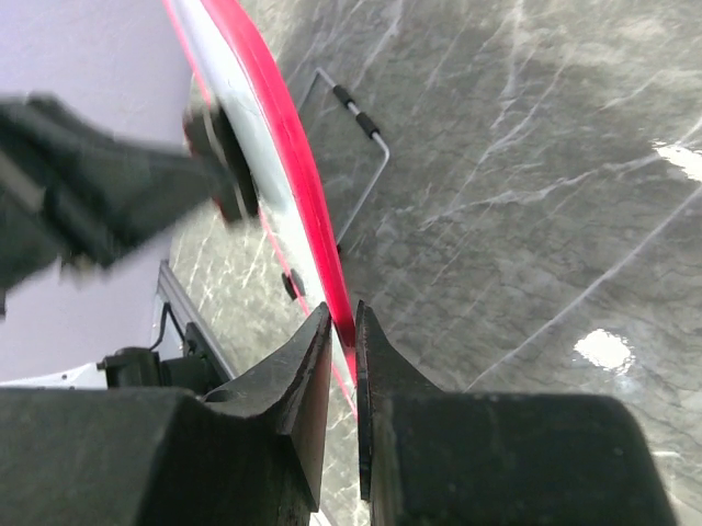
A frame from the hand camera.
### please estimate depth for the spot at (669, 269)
20.5 centimetres.

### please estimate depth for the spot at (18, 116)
21.1 centimetres.

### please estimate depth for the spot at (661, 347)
20.8 centimetres.

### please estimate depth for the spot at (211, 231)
64.3 centimetres.

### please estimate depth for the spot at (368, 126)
36.7 centimetres.

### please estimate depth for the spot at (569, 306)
24.2 centimetres.

